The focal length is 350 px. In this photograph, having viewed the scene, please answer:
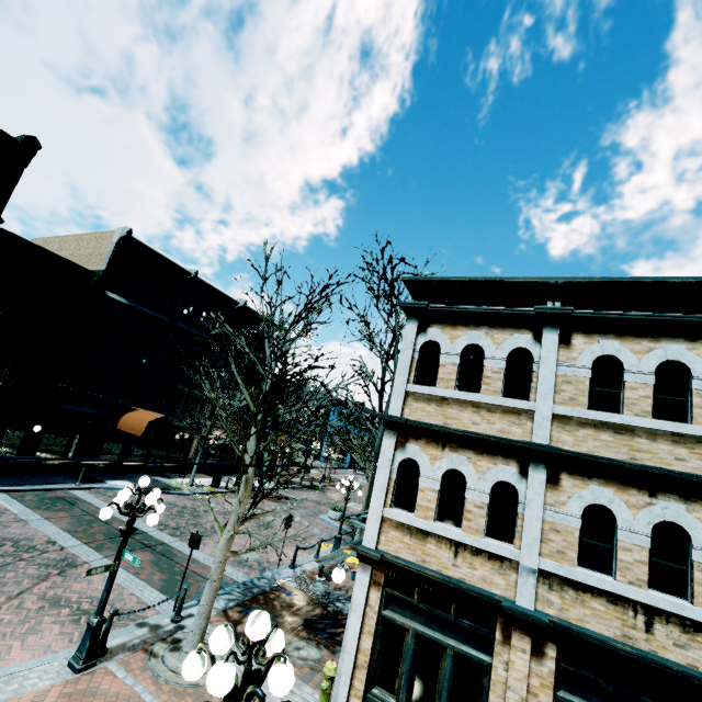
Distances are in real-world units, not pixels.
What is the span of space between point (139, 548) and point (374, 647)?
10273 mm

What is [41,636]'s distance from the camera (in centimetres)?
776

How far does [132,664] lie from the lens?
745cm

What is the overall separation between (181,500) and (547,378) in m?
20.7

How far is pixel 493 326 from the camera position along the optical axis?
26.2ft

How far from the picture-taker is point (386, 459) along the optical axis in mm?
7922

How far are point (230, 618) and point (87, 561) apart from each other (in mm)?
5398

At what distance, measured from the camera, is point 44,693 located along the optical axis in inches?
251

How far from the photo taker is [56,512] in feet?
47.7

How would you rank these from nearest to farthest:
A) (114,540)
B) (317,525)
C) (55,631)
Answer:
(55,631)
(114,540)
(317,525)

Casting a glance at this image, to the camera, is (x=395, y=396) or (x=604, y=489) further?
(x=395, y=396)

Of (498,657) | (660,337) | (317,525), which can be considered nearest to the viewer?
(498,657)

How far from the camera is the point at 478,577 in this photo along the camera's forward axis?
6680 millimetres

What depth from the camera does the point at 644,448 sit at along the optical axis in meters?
6.25

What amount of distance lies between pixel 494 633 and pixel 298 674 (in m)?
4.93

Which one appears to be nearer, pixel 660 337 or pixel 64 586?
pixel 660 337

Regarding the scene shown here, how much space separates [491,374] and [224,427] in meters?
6.46

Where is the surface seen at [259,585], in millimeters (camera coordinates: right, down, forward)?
(-3154, 8064, 12086)

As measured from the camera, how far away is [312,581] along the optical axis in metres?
13.3

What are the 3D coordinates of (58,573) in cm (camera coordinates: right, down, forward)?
(-858, 652, 1030)

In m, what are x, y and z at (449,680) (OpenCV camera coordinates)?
(1.82, 6.10, 6.50)

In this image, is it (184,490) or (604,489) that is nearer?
(604,489)

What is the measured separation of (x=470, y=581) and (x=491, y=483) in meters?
1.88
